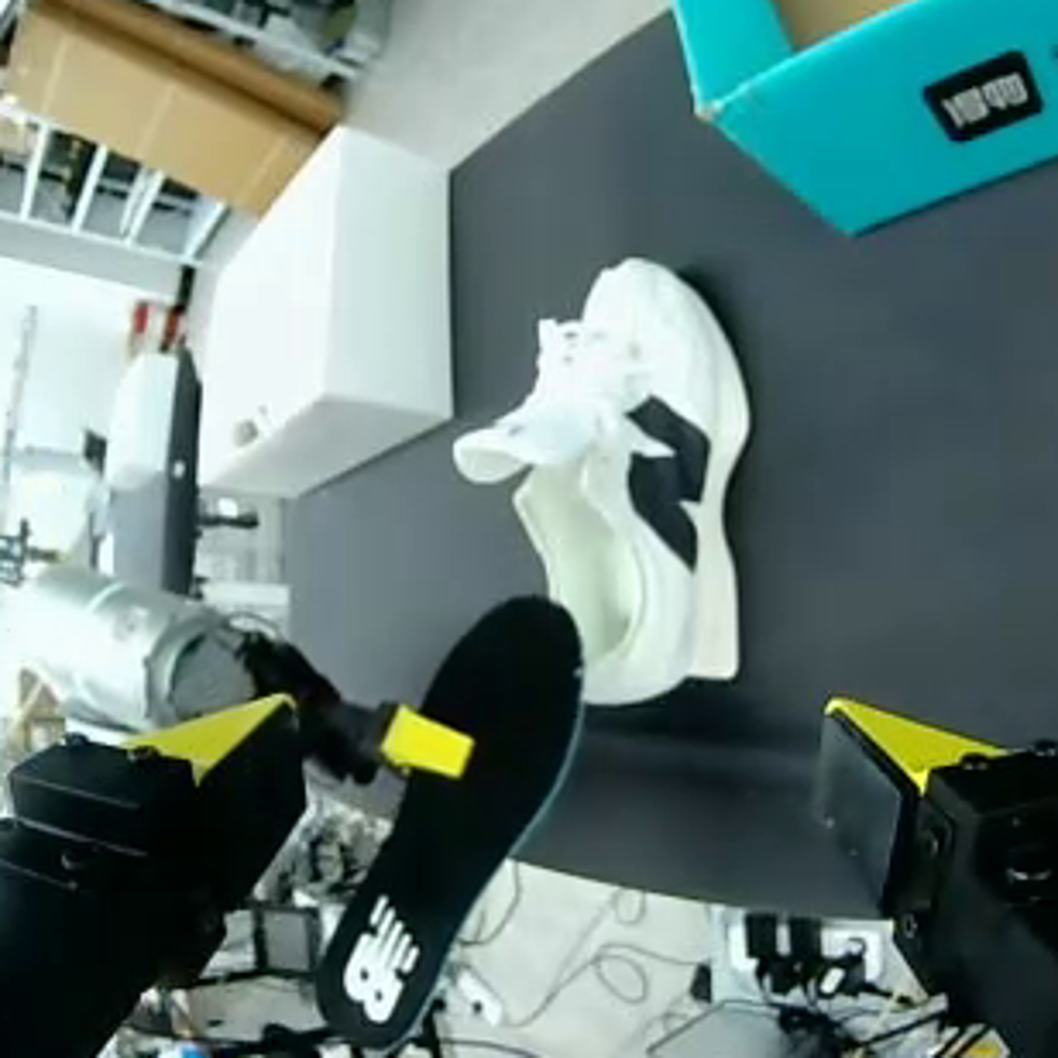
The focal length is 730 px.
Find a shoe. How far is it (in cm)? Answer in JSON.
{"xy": [623, 437], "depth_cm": 41.4}
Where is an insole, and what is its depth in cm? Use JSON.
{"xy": [510, 678], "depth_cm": 36.5}
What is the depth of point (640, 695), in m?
0.41
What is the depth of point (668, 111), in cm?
54.4
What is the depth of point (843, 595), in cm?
39.1
